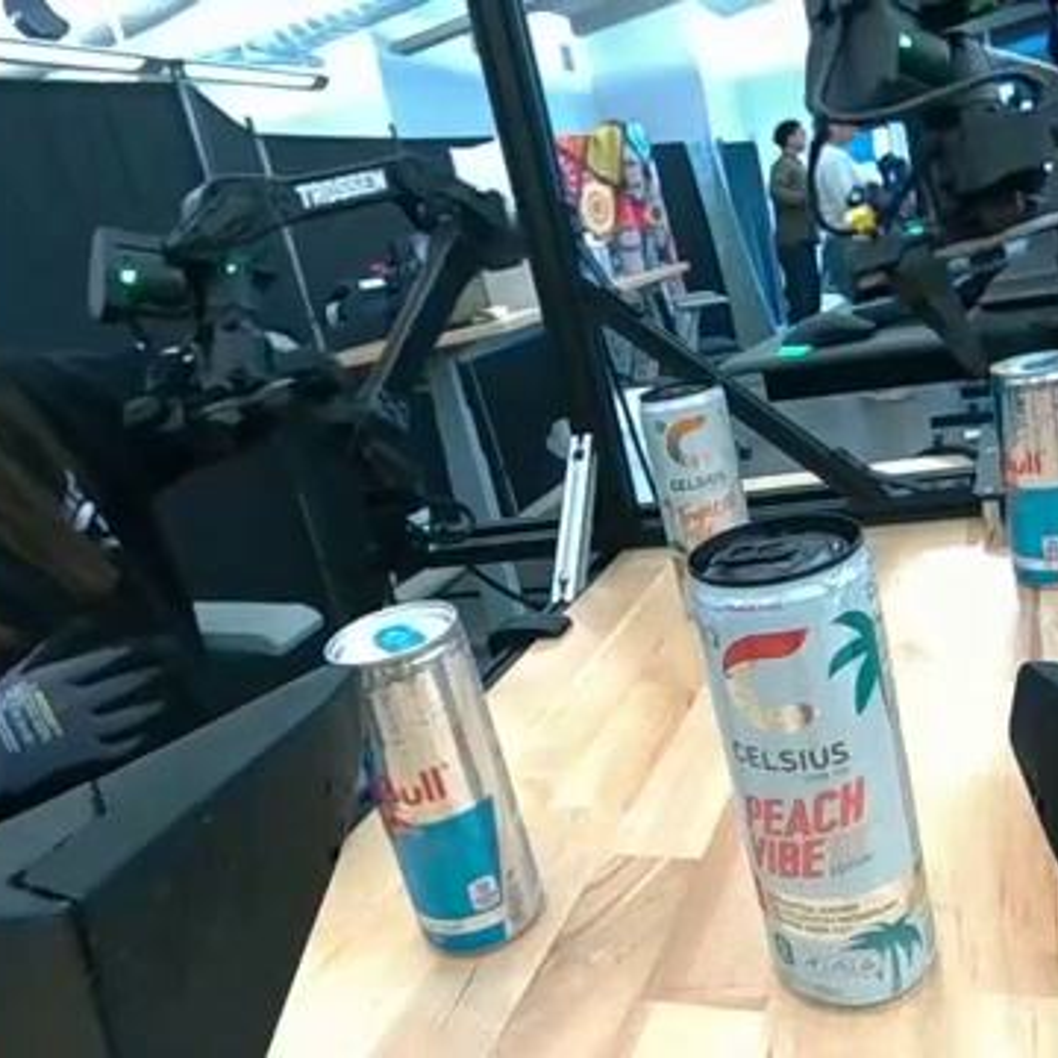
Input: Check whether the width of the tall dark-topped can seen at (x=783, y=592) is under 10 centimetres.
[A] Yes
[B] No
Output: A
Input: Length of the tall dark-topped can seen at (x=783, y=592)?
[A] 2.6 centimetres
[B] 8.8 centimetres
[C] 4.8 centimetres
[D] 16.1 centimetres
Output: D
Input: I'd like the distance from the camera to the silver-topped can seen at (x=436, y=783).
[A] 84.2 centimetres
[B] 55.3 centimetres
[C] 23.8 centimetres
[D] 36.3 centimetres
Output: D
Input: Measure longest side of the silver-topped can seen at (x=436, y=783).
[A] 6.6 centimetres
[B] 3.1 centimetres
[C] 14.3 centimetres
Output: C
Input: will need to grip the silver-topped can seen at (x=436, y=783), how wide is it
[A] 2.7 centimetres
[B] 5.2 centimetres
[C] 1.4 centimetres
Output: B
